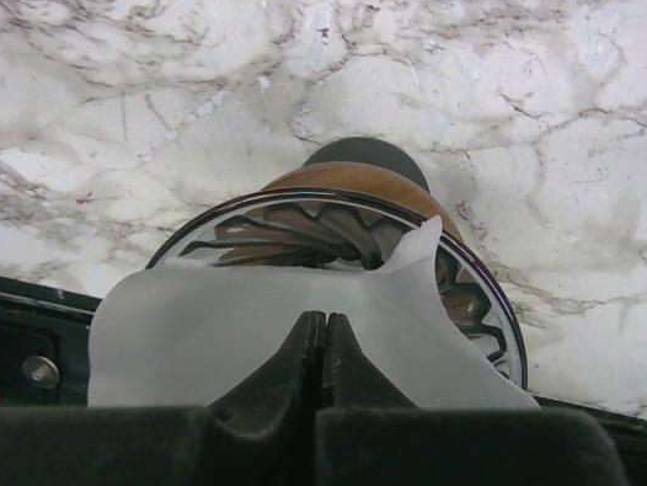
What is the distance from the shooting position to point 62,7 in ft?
1.00

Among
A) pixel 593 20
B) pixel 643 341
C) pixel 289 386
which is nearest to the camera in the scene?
pixel 289 386

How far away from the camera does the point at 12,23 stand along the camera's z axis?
0.31 meters

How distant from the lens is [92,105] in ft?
1.06

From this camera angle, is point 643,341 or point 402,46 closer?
point 402,46

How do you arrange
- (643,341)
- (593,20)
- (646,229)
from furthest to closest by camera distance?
(643,341) > (646,229) > (593,20)

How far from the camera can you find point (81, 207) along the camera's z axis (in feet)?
1.14

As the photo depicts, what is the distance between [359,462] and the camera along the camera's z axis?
1.18 inches

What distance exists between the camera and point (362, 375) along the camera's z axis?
91 millimetres

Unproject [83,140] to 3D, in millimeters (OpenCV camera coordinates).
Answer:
(-161, -68, 332)

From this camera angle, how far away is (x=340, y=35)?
286mm

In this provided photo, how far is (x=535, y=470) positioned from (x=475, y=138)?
11.27 inches

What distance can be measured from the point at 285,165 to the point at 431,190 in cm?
9.5

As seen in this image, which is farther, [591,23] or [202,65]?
[202,65]

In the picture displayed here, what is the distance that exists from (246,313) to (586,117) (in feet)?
0.80

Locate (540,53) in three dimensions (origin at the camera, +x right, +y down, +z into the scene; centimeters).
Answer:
(12.4, -10.8, 27.2)

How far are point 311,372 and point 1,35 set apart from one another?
337mm

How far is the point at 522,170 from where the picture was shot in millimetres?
294

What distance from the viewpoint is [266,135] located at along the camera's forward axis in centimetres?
31.2

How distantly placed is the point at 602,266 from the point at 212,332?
0.888 ft

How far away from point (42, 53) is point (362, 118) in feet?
0.68

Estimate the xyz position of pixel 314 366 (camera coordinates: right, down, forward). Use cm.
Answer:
(-0.2, 2.6, 10.0)

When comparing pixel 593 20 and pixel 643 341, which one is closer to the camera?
pixel 593 20
